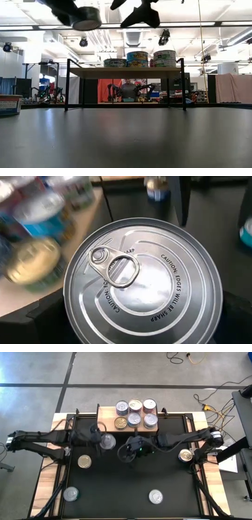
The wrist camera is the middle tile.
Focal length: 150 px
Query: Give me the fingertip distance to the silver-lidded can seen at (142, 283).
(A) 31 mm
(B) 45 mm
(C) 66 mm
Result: (A)
